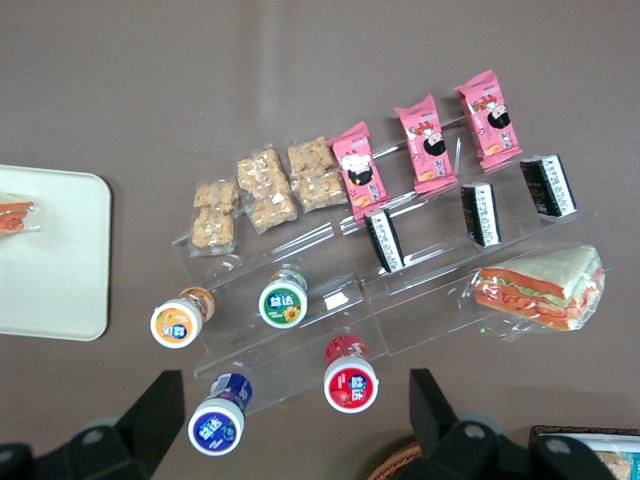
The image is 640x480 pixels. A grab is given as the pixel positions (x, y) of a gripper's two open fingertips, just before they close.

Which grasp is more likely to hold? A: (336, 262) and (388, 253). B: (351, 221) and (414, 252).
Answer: B

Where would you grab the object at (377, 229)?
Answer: [[364, 246], [401, 231]]

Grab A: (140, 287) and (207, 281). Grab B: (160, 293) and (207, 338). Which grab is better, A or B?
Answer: B

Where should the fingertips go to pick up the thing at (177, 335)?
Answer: [[162, 294], [203, 340]]

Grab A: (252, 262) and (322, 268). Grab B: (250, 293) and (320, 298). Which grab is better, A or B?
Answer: B

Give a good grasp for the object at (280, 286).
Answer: [[256, 287], [314, 309]]

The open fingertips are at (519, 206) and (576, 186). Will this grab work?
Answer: Yes

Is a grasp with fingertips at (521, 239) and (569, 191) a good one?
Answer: No

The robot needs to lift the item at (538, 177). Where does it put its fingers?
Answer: [[514, 193], [573, 177]]

